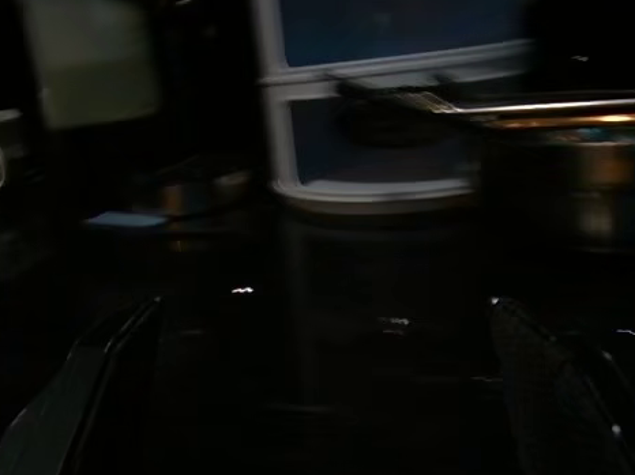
Q: Give me the depth of the spot at column 320, row 223.
A: 0.435 m
Q: Give me the depth of the spot at column 372, row 106.
A: 0.346 m
Q: Give me the depth of the spot at column 141, row 42.
A: 0.521 m
